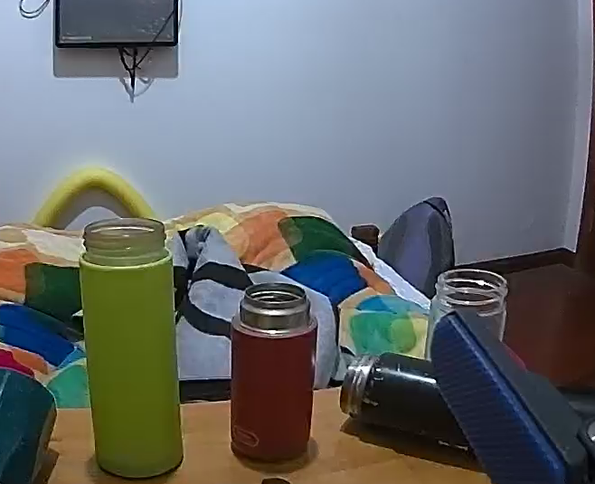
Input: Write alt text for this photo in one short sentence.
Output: Several open bottles and flasks on a wooden table in front of a bed with a colourful patterned cover.
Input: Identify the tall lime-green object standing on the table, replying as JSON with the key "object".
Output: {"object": "bottle"}
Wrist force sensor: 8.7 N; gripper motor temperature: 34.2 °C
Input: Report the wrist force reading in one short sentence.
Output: The wrist force sensor reads 8.7 N.
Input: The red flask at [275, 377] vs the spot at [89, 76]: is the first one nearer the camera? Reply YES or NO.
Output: YES.
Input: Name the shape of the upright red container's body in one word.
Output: Cylinder
